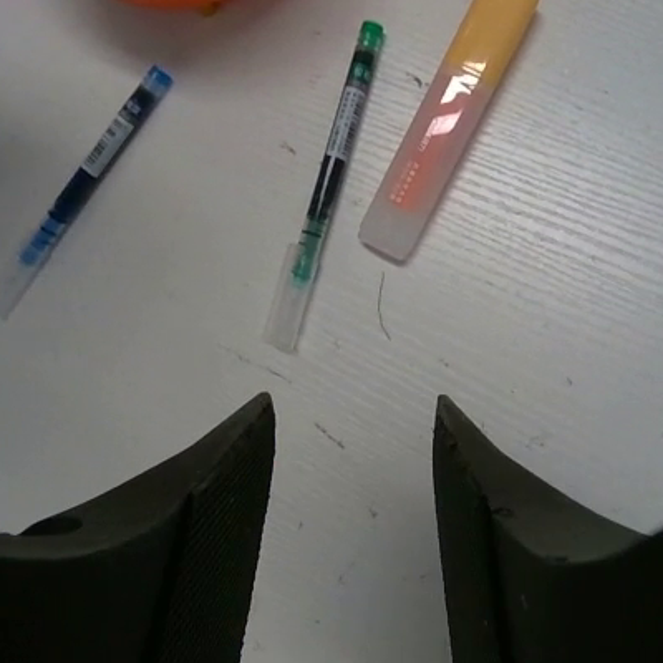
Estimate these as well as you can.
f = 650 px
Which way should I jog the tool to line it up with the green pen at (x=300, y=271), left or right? Left
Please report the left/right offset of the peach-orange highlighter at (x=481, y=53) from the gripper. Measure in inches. 1.8 in right
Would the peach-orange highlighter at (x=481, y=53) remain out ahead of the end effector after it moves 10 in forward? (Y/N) N
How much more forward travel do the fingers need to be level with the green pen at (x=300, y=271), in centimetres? About 11.4 cm
